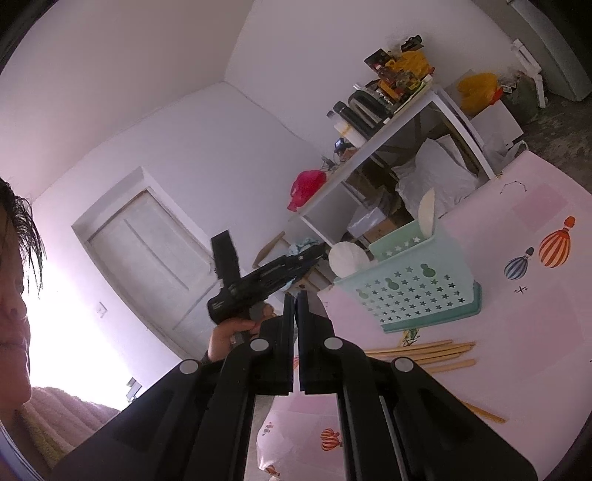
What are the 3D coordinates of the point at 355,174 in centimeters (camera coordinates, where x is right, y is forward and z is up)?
(53.4, 184.9, 59.6)

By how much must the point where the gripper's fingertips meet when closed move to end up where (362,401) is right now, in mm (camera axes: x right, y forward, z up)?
(18, -79, -8)

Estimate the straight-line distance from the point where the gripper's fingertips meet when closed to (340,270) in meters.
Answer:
0.239

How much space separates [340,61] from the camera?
158.9 cm

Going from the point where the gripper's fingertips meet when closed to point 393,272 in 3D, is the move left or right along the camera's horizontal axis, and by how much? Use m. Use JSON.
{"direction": "right", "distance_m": 0.131}

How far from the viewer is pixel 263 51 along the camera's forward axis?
1.869 meters

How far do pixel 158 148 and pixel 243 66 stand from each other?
1497 millimetres

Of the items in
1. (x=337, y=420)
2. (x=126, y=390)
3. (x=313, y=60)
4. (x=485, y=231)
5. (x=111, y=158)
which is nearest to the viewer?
(x=337, y=420)

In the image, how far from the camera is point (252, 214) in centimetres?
195.7

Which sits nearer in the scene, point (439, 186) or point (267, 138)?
point (439, 186)

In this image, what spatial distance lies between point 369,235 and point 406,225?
118.2cm

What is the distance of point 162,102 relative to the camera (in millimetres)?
1920

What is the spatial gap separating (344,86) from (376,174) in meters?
0.926

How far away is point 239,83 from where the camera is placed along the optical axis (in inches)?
93.34

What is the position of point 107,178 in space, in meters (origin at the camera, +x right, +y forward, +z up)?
(-1.699, 1.502, 0.600)

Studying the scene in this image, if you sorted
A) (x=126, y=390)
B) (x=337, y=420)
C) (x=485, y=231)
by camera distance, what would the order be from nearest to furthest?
(x=337, y=420) → (x=485, y=231) → (x=126, y=390)

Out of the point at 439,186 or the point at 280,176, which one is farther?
the point at 280,176

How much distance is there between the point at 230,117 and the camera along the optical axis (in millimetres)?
2245

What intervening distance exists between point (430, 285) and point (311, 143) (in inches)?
101.09

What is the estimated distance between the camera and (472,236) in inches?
12.67

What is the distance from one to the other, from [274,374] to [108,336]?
1810mm

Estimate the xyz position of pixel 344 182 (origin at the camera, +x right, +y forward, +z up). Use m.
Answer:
(0.443, 1.871, 0.530)

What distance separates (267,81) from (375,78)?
1.290 m

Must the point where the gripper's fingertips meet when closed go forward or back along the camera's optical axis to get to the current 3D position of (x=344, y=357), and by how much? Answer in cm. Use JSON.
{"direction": "back", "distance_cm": 6.0}

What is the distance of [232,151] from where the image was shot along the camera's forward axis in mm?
2096

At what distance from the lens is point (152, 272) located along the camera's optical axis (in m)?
1.657

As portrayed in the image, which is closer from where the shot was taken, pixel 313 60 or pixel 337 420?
pixel 337 420
